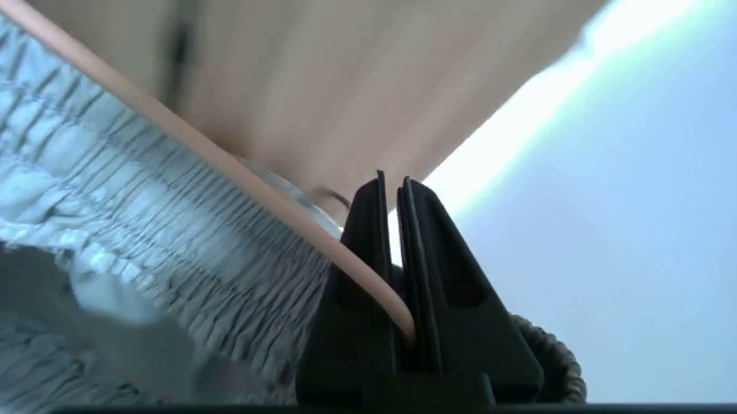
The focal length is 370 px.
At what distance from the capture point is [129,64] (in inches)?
27.29

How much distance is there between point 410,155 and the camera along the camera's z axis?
3.651 ft

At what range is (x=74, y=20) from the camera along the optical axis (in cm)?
59.3

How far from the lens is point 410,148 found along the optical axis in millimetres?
1088

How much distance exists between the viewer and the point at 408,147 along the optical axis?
42.64 inches
